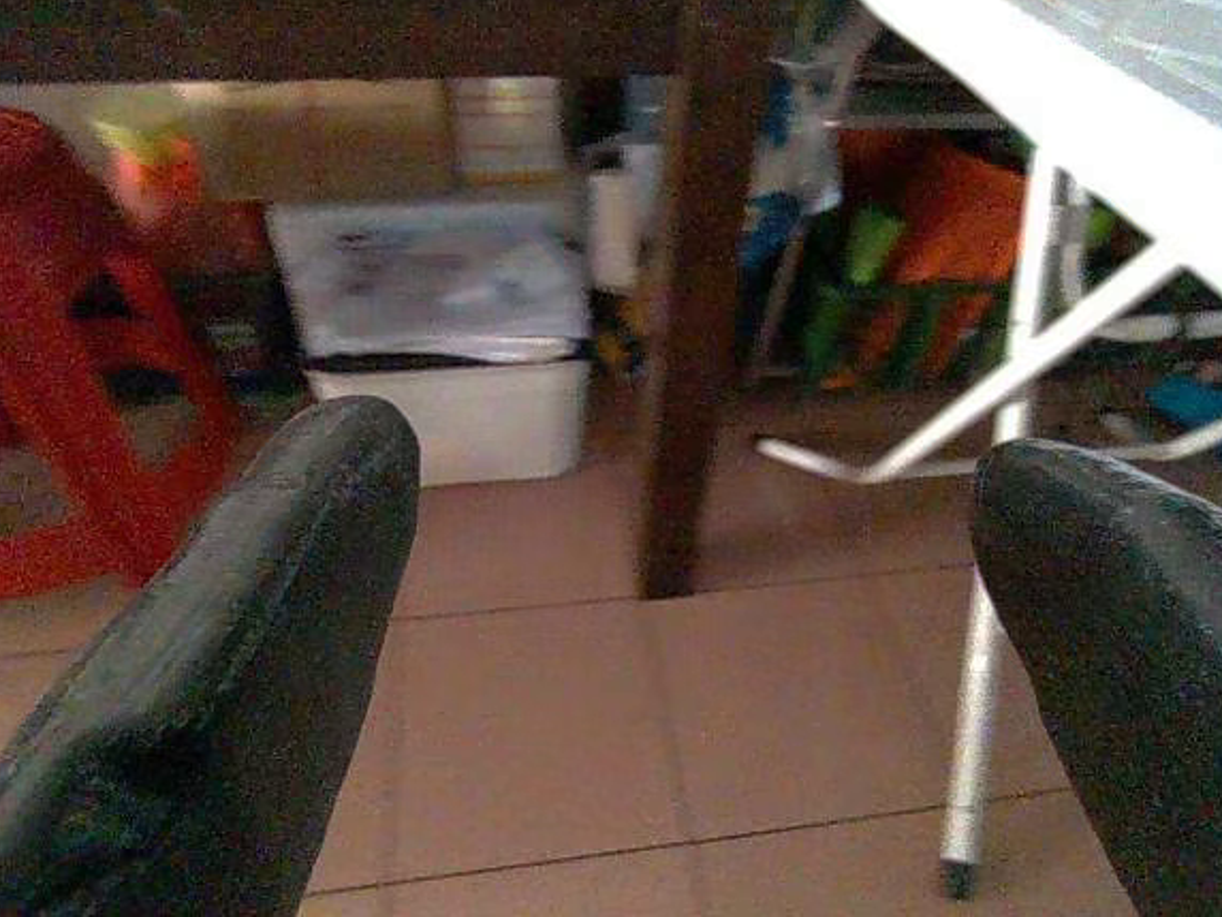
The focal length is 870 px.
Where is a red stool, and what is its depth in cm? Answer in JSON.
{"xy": [60, 223], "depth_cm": 79.7}
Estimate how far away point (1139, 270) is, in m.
0.59
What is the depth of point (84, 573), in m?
0.91
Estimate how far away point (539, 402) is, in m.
1.03
